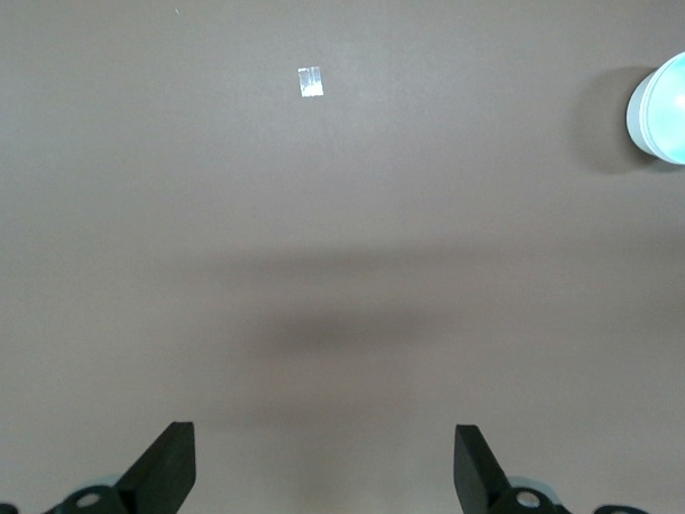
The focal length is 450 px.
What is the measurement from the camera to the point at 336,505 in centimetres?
62.6

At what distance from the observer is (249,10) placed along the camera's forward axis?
0.491 m

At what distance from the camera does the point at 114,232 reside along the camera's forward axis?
54.5 centimetres

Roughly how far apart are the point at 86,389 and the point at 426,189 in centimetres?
51.1

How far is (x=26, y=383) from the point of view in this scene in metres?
0.589

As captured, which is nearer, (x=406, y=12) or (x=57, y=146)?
(x=406, y=12)

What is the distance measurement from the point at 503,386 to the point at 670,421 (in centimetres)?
24.5

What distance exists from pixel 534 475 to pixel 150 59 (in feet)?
2.379

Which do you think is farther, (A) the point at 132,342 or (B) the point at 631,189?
(A) the point at 132,342

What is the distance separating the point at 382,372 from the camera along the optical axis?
22.83 inches

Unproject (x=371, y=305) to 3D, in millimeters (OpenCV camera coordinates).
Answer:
(36, 62, 561)

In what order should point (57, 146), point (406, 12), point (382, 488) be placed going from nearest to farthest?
point (406, 12) < point (57, 146) < point (382, 488)

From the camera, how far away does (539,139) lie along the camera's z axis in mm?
515

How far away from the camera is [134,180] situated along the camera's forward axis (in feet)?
1.746

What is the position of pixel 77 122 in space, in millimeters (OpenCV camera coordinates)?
(-304, -155, 519)

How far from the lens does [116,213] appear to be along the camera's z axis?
0.541 m

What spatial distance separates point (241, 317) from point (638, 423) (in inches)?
21.97

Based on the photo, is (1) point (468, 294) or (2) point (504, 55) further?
(1) point (468, 294)

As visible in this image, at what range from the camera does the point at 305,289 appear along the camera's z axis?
0.557 metres

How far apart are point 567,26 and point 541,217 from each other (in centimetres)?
21.3

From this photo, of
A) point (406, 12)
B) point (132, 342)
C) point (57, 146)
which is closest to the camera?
point (406, 12)

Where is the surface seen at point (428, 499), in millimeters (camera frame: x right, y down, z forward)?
(123, 347, 622)

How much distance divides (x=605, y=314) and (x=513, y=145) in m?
0.252
